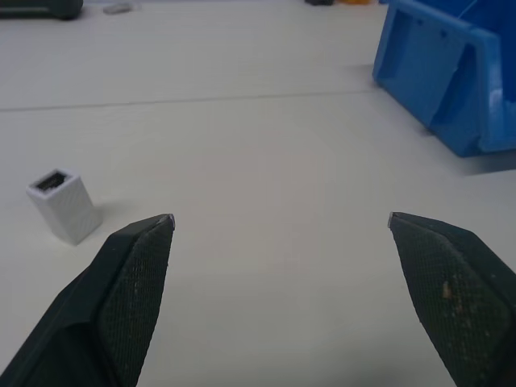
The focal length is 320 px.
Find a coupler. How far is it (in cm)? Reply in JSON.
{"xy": [63, 205], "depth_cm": 17.6}
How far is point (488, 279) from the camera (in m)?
0.062
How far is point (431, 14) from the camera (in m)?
0.274
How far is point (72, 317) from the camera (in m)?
0.058
